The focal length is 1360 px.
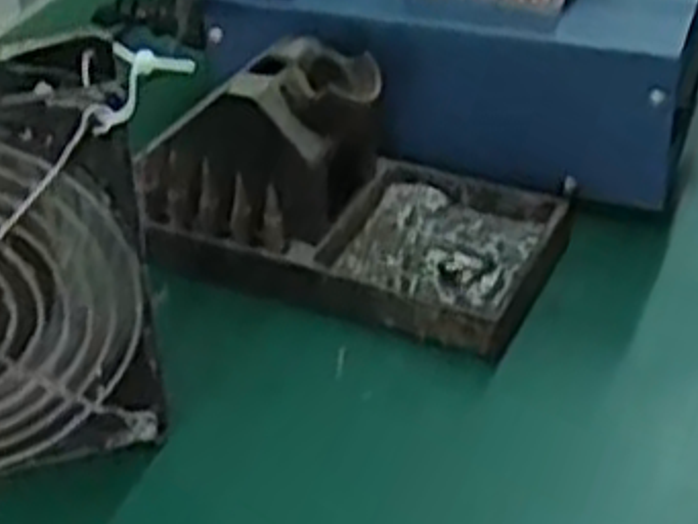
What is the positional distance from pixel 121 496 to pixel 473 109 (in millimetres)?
209

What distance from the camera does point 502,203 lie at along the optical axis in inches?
19.48

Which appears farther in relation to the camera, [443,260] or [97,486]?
[443,260]

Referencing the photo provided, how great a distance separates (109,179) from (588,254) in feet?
0.644

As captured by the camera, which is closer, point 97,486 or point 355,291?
point 97,486

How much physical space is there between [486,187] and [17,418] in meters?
0.192

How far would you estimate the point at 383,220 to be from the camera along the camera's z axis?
19.53 inches

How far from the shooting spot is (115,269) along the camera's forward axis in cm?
36.7

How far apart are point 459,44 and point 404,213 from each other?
65mm

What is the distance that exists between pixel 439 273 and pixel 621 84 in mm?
95

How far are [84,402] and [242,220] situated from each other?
0.319ft

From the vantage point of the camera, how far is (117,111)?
345 mm

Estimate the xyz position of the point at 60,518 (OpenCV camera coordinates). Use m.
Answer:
(-0.083, 0.073, 0.391)

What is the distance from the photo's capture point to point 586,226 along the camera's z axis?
488 millimetres

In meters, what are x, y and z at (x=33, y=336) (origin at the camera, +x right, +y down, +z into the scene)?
(-0.088, 0.021, 0.376)

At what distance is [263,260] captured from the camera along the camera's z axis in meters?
0.463

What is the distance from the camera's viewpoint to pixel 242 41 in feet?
1.675

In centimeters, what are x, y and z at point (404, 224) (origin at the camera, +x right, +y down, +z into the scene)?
(2.0, -1.4, 49.3)

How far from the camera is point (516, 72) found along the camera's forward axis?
49.1 cm

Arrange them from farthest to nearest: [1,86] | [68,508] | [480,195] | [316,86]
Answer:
[480,195]
[316,86]
[68,508]
[1,86]

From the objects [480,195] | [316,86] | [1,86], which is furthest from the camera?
[480,195]

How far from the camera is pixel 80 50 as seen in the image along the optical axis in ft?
1.208
